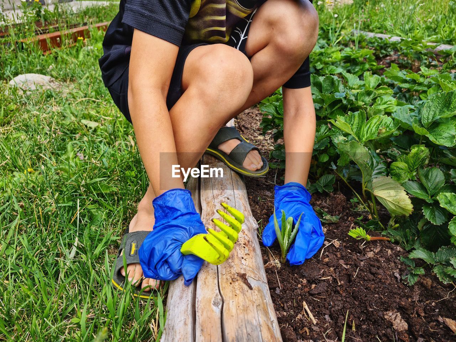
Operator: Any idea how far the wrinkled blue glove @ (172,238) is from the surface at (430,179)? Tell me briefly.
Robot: The estimated distance from the surface at (430,179) to the wrinkled blue glove @ (172,238) is 51.5 centimetres.
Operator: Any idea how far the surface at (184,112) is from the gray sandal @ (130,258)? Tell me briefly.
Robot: The estimated distance from the gray sandal @ (130,258) to the surface at (184,112) is 31.4 centimetres.
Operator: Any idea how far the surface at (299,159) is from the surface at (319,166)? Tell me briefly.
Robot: The estimated distance from the surface at (319,166) to the surface at (299,159) is 15.3 centimetres.
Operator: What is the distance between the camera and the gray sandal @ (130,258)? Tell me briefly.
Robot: Looking through the camera, the gray sandal @ (130,258) is about 101.4 centimetres away.
